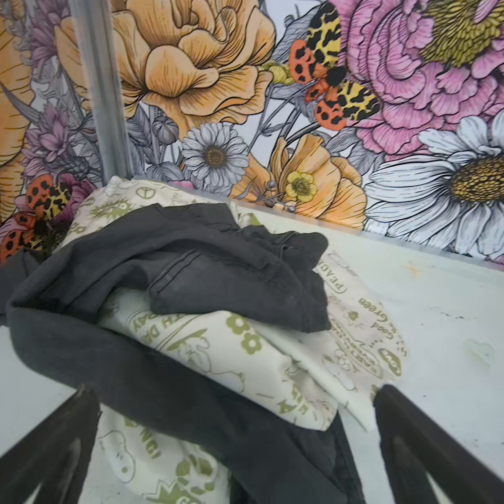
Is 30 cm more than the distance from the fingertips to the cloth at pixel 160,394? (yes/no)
Yes
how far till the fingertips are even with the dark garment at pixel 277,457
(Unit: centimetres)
Approximately 4.7 cm
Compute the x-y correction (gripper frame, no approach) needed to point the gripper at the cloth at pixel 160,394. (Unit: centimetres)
4.9 cm to the left, 7.8 cm down
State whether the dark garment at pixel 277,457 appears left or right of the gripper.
Right
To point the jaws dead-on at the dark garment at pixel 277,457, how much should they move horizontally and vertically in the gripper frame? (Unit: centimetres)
2.8 cm to the right, 11.7 cm down
